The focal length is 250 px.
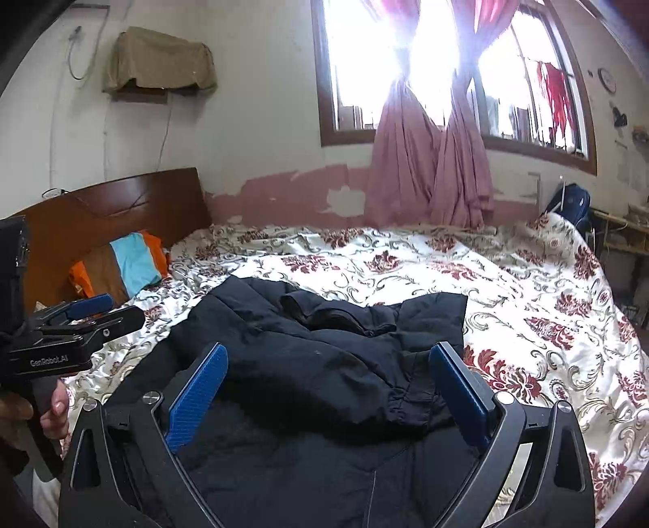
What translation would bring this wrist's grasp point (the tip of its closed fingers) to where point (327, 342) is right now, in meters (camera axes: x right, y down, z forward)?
(0.000, 0.060, 0.222)

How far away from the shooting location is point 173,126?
1167mm

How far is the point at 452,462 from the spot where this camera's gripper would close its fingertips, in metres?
0.200

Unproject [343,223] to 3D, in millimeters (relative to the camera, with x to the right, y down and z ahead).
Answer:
(93, -287, 1378)

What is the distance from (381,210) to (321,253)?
1.460ft

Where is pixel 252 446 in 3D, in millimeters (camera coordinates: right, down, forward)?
(-88, 205, 238)

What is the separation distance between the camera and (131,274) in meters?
0.797

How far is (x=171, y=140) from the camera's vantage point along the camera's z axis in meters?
1.180

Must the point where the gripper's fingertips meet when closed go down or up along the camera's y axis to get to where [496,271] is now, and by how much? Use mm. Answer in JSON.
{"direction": "up", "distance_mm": 46}

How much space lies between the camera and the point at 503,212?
3.519 ft

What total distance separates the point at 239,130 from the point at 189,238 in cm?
73.1

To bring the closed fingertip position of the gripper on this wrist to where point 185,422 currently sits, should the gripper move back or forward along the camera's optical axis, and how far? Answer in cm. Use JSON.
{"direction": "back", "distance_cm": 6.3}

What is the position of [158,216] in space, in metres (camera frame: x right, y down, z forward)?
(-0.929, -0.321, 1.132)

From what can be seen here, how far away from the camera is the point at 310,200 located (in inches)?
54.26

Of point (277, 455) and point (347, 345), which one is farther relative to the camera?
point (347, 345)

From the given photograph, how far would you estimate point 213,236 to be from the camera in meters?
1.344

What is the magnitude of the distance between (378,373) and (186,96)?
6.292ft

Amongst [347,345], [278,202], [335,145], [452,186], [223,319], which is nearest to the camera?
[347,345]

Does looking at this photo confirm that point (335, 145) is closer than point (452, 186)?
No

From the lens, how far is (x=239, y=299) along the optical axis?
456 millimetres

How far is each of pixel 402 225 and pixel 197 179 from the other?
132.3 cm

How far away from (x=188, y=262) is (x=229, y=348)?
0.960 meters

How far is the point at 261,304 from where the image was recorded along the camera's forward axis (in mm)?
476

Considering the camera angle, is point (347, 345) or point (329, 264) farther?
point (329, 264)

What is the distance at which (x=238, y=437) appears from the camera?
0.245 metres

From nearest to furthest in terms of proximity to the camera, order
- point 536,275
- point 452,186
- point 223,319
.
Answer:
point 223,319
point 536,275
point 452,186

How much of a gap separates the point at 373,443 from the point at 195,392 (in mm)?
231
